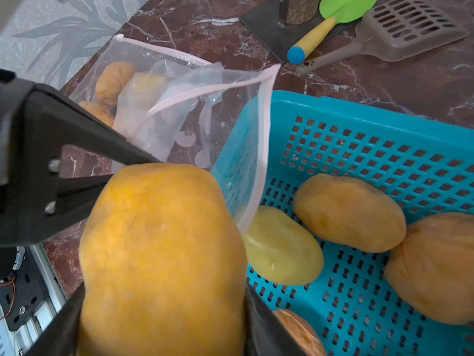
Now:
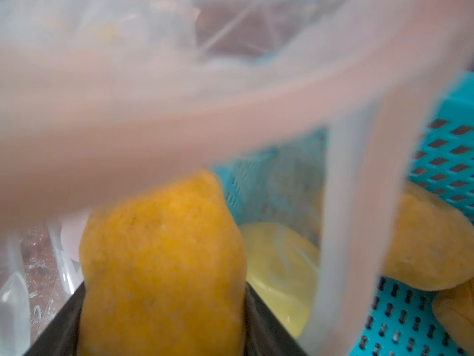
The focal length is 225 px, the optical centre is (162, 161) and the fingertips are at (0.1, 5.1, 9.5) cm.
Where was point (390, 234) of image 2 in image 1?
[340, 208]
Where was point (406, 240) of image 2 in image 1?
[350, 211]
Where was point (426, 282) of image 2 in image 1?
[367, 242]
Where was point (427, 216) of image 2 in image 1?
[363, 196]
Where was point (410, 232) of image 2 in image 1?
[352, 207]
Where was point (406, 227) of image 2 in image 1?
[349, 203]
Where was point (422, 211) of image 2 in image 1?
[359, 193]
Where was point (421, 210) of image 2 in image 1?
[359, 192]
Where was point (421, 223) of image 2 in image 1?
[359, 200]
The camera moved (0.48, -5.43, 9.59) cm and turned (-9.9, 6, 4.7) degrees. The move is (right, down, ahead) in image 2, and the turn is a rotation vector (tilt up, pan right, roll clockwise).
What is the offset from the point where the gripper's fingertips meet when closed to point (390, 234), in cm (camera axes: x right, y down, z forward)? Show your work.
Match in image 1: (340, 208)
Lens distortion: small
Corrected for the turn = (340, 208) rotated by (9.9, -6, -4.7) degrees = (304, 154)
Shift in x = 304 - 390 = -86 px
Pixels from centre = 304 - 162 = 142 px
Depth = (focal length * move right - pixels from centre * move ahead) / shift = (225 * 0.48 - 142 * 9.59) / (-86) = (108 - 1361.78) / (-86) = -1253.78 / (-86) = 14.6 cm
Right of the camera ≈ 14.8 cm
Down from the camera ≈ 4.4 cm
From the fingertips = (right, down, depth) - fingertips = (14.8, 4.4, 14.6) - (0.1, 5.1, 9.5) = (14.7, -0.7, 5.1) cm
Between the fingers? no
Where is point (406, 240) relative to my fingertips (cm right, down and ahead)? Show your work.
Match in image 1: (350, 211)
Lens distortion: small
Corrected for the turn = (350, 211) rotated by (9.9, -6, -4.7) degrees = (312, 156)
Shift in x = 312 - 406 = -94 px
Pixels from centre = 312 - 162 = 150 px
Depth = (focal length * move right - pixels from centre * move ahead) / shift = (225 * 0.48 - 150 * 9.59) / (-94) = (108 - 1438.5) / (-94) = -1330.5 / (-94) = 14.2 cm
Right of the camera ≈ 15.5 cm
Down from the camera ≈ 4.6 cm
From the fingertips = (right, down, depth) - fingertips = (15.5, 4.6, 14.2) - (0.1, 5.1, 9.5) = (15.4, -0.5, 4.7) cm
Between the fingers? no
